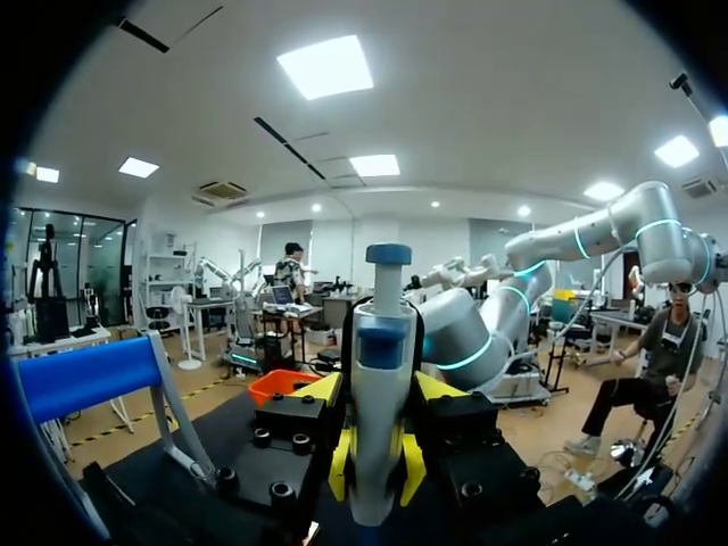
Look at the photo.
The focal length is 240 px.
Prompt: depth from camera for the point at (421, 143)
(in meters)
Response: 2.384

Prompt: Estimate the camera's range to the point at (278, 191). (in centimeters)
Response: 386.4

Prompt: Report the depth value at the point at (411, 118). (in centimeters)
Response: 190.9

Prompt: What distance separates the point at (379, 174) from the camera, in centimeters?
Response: 323.3

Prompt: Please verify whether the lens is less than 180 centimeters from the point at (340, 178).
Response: No.

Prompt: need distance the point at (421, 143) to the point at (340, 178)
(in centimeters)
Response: 149.0

